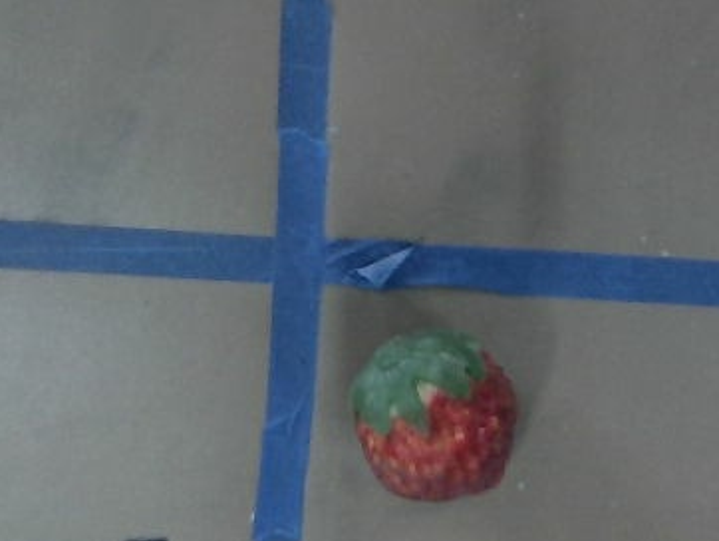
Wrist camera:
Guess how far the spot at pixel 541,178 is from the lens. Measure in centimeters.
18.9 centimetres
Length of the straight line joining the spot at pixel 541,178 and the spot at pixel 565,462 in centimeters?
6.4 centimetres
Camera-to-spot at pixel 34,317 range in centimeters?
19.3 centimetres
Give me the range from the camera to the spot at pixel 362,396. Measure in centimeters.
18.1 centimetres
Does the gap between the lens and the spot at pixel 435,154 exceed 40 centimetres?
no
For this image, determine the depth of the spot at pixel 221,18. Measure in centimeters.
18.0 centimetres
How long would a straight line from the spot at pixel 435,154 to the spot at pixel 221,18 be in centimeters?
5.0 centimetres
